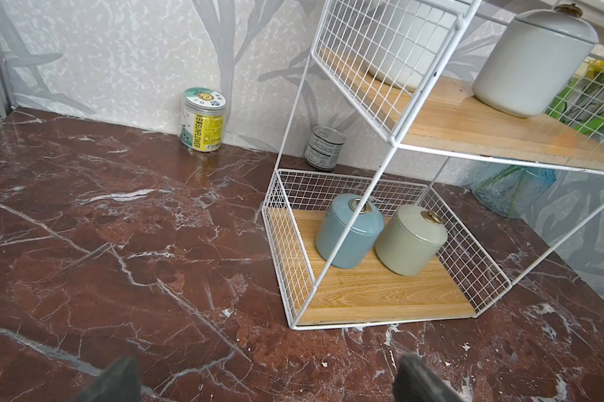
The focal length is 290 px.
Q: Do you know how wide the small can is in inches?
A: 2.7 inches
